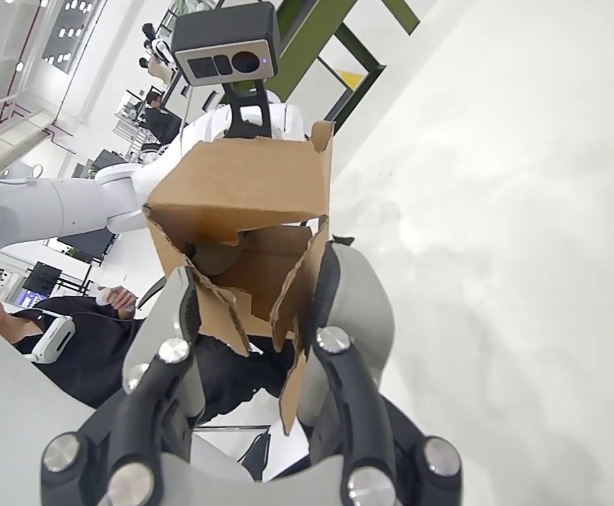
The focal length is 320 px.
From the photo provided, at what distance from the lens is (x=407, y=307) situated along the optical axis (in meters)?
0.401

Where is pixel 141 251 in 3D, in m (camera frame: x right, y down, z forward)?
(-2.173, -0.019, 3.899)

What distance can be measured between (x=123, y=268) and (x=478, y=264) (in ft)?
15.245

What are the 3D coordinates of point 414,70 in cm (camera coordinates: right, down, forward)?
(17.8, -31.0, 57.9)

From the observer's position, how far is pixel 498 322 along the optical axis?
1.057ft

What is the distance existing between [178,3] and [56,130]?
316.0 cm

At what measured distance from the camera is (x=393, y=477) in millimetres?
61

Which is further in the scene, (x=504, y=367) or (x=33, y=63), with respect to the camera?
(x=33, y=63)

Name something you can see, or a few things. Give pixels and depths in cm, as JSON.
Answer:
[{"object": "carton", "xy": [248, 189], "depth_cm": 15.1}]

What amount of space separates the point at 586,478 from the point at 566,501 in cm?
2.3

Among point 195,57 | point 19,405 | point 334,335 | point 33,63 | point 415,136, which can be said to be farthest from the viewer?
point 33,63

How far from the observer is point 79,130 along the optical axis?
5.532 meters

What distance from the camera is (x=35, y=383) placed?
0.261 m

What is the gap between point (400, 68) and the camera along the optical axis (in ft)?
1.996

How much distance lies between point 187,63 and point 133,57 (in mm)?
6775

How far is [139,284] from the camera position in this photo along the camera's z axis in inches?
132.98

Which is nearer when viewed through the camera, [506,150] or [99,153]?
[506,150]

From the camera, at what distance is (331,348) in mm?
82
